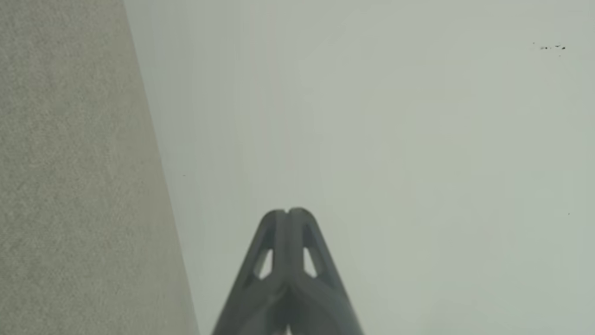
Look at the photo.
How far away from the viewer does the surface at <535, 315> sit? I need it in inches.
34.3in or so.
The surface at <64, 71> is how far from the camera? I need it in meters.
Around 0.246m.
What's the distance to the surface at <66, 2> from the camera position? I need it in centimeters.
Its depth is about 25.4cm.
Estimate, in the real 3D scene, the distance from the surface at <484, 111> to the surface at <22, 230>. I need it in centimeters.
~61.1cm
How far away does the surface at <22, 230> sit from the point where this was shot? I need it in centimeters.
Estimated at 20.5cm.
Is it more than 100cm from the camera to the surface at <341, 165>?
nope
